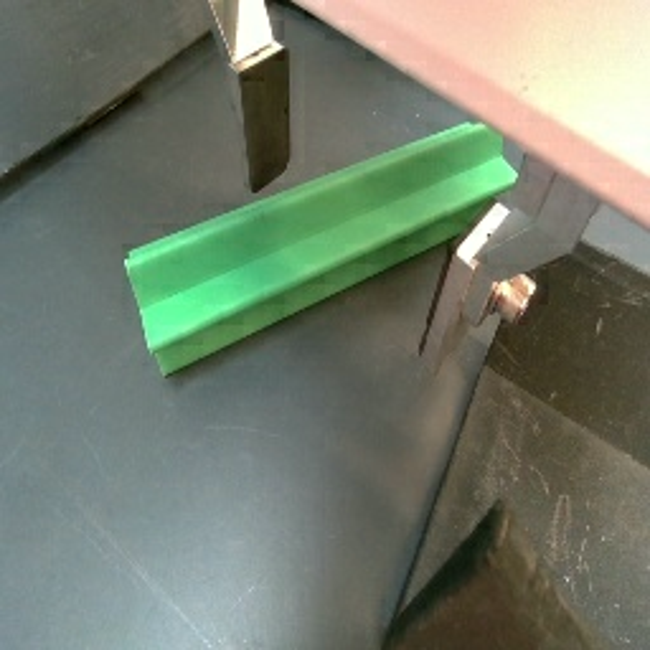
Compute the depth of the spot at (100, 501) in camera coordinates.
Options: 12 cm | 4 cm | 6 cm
12 cm
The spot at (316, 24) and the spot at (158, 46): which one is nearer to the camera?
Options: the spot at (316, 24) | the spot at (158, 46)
the spot at (158, 46)
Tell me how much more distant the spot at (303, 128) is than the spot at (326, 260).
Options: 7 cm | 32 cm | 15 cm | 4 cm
7 cm
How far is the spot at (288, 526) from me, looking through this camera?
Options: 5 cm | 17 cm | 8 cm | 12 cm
12 cm
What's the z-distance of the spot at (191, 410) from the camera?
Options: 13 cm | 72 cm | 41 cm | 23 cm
13 cm
